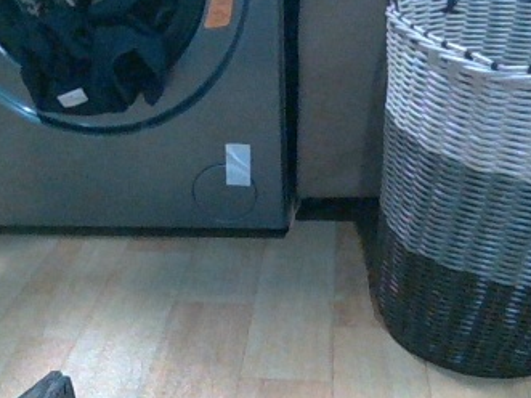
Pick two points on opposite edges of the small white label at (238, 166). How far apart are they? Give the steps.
Physical span ≈ 7.3 cm
Edges: (238, 145), (238, 185)
Span in the image = 185 - 145 = 40 px
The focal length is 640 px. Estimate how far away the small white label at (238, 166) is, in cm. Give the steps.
Depth = focal length × physical span / span in the image = 640 × 7.3 / 40 = 116.8 cm
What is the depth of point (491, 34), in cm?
93.5
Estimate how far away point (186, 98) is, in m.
1.04
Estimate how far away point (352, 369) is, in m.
0.90
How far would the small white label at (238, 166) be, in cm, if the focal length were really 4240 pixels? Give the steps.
Depth = focal length × physical span / span in the image = 4240 × 7.3 / 40 = 773.8 cm
